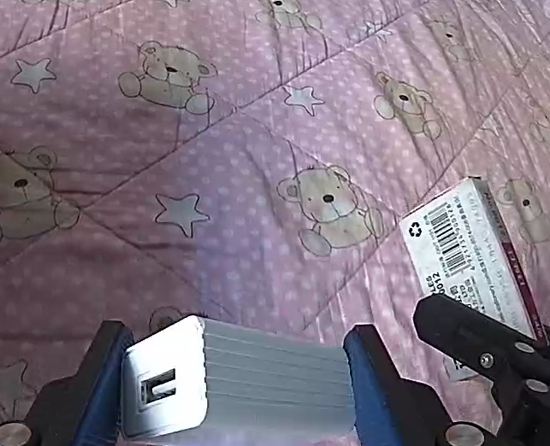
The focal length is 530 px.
nearer item, the point at (68, 372) vs the point at (523, 334) = The point at (523, 334).
the staple box distance from lens = 18.1 centimetres.
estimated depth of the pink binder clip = Pink binder clip not found.
the quilt at (239, 98) → the point at (397, 267) length = 14.6 centimetres.
pixel of the charger = (239, 384)
